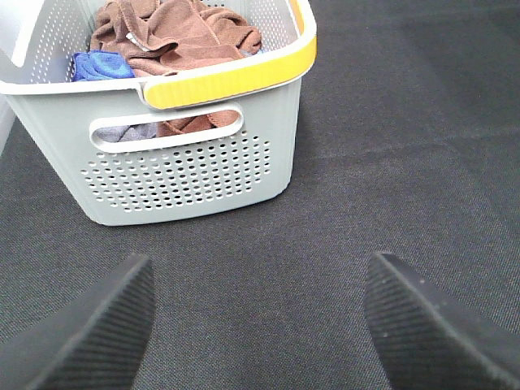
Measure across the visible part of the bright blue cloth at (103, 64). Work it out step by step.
Actual size ≈ 7.2 cm
Edges: (72, 66), (128, 64)
Size in pixels = √((128 - 72)² + (66 - 64)²) = 56 px
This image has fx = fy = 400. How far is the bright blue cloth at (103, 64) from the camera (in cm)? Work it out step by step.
Depth = focal length × actual size / size in pixels = 400 × 7.2 / 56 = 51.4 cm
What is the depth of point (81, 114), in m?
0.301
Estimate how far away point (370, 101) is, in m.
0.553
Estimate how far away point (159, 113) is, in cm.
30.4
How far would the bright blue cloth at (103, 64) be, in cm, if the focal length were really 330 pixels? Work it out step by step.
Depth = focal length × actual size / size in pixels = 330 × 7.2 / 56 = 42.4 cm
